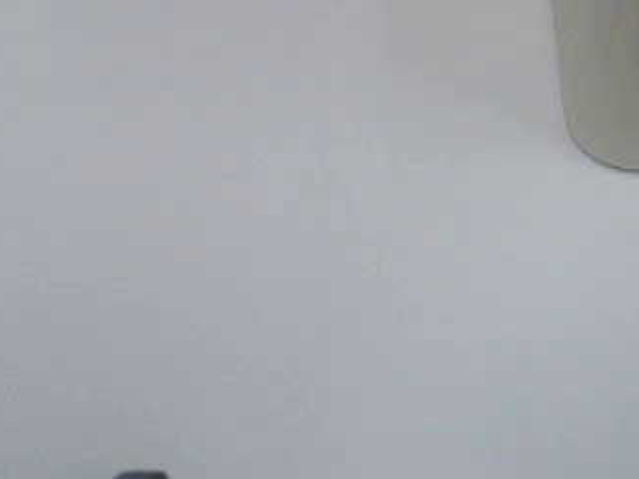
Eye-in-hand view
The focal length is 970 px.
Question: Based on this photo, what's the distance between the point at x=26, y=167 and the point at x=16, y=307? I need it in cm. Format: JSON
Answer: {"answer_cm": 7.3}

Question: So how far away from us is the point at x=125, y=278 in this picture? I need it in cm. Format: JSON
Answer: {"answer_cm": 40.4}

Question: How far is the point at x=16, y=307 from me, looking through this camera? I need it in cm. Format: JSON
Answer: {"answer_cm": 39.7}

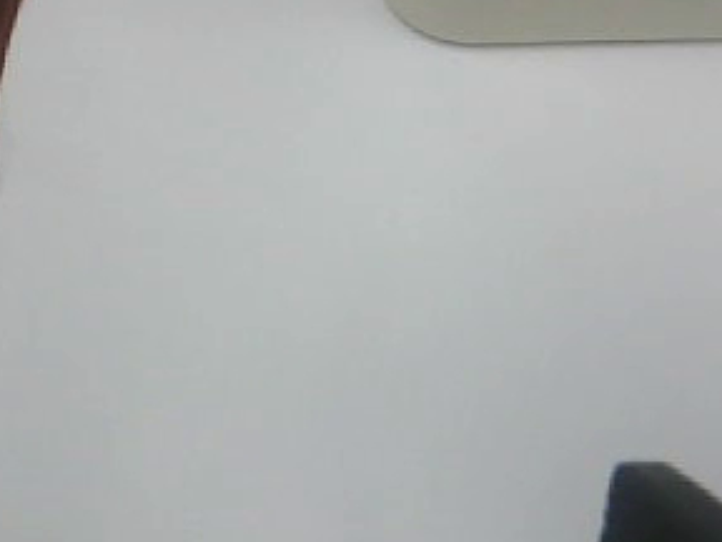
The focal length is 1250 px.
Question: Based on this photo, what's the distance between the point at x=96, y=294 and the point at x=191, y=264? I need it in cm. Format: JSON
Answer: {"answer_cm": 3.1}

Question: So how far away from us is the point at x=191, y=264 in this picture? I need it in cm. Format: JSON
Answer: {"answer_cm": 38.3}

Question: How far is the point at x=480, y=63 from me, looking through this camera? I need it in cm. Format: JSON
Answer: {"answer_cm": 43.8}

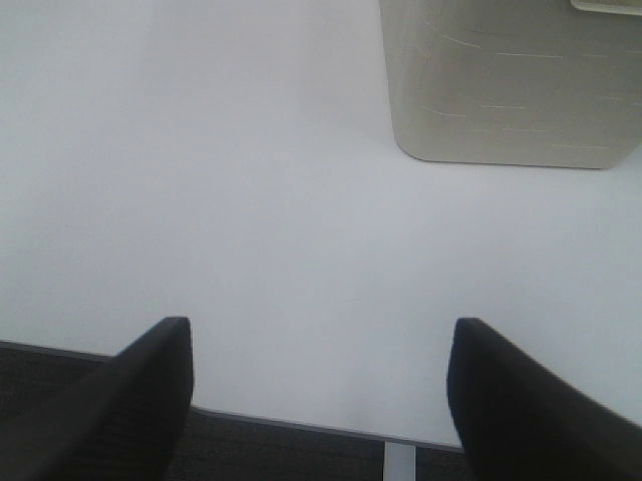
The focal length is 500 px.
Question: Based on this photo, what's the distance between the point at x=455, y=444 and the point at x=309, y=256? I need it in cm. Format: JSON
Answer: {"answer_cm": 15.9}

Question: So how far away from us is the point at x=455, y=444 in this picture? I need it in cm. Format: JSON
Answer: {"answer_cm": 29.9}

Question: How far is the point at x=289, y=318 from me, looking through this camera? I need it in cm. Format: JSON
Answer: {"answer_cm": 34.6}

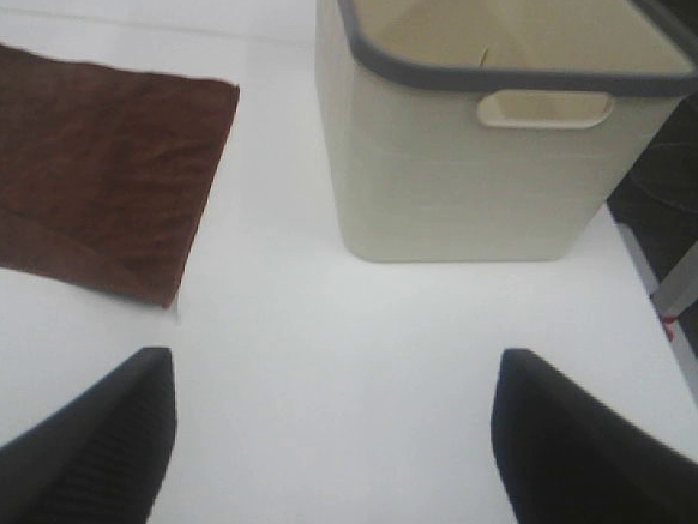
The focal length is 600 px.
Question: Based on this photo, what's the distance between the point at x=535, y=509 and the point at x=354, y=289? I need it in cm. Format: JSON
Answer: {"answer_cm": 30.6}

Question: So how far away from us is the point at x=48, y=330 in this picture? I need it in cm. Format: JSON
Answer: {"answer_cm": 35.8}

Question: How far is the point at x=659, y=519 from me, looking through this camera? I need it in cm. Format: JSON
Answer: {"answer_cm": 6.9}

